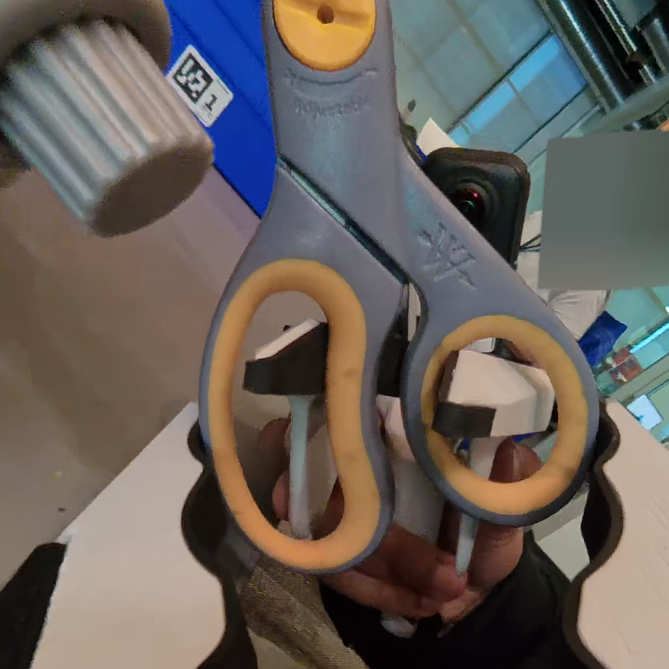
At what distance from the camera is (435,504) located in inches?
7.28

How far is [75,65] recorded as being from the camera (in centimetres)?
7.9

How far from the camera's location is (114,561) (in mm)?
82

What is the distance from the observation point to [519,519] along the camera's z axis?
0.11m

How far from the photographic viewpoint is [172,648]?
6.6 centimetres

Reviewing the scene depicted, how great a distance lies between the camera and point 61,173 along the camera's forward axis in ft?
0.26

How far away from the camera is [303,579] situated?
0.664 ft

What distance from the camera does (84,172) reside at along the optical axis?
0.260 feet

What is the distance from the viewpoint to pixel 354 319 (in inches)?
4.28
